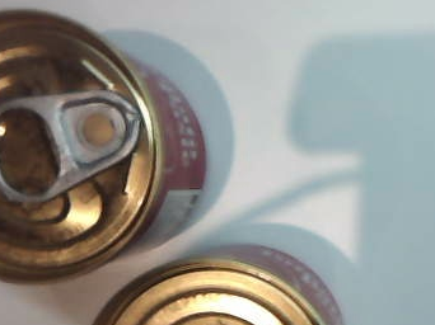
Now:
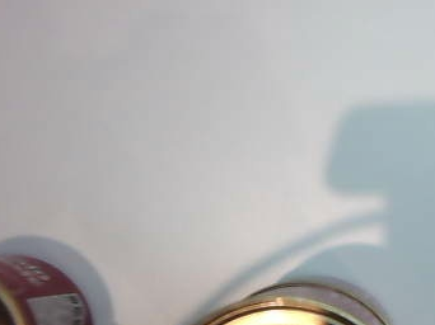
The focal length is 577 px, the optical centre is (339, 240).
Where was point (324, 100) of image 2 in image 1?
out of view
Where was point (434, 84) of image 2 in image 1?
out of view
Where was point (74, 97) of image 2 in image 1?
out of view
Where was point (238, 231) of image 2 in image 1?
hidden
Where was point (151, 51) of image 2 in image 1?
out of view
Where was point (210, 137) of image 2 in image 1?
out of view
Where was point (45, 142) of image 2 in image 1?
out of view
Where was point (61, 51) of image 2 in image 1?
out of view
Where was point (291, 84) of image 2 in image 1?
out of view
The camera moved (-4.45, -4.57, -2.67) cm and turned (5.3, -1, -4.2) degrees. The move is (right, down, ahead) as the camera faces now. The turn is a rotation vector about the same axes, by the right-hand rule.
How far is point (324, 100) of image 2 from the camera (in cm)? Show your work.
In image 1: out of view, so can't triangulate
Estimated depth: about 18.0 cm
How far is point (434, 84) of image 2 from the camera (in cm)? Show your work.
In image 1: out of view, so can't triangulate
Estimated depth: about 17.8 cm
